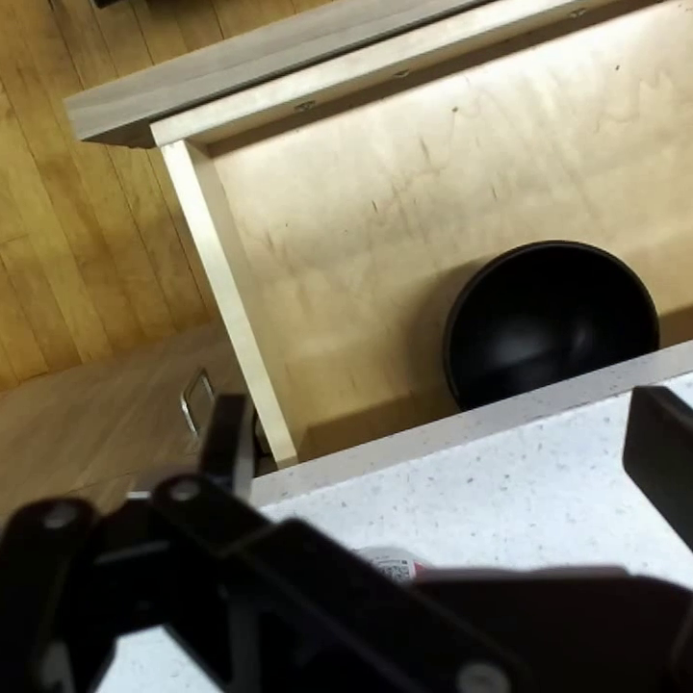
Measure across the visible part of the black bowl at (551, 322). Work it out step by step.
True span ≈ 11.4 cm
Edges: (442, 344), (642, 282)
Span in pixels = √((642 - 442)² + (344 - 282)²) = 209 px
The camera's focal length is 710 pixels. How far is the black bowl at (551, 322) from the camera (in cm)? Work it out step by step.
Distance from the camera = focal length × true span / span in pixels = 710 × 11.4 / 209 = 38.7 cm
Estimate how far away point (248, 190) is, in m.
0.437
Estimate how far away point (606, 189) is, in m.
0.433
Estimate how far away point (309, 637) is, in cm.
8.3
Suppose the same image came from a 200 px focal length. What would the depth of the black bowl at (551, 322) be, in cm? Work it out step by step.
Distance from the camera = focal length × true span / span in pixels = 200 × 11.4 / 209 = 10.9 cm
